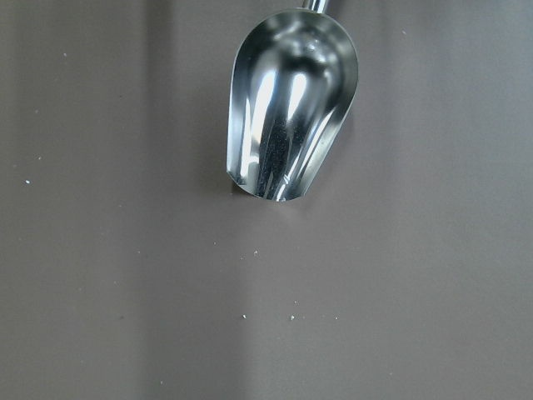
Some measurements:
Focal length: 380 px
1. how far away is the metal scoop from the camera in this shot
30.7 centimeters
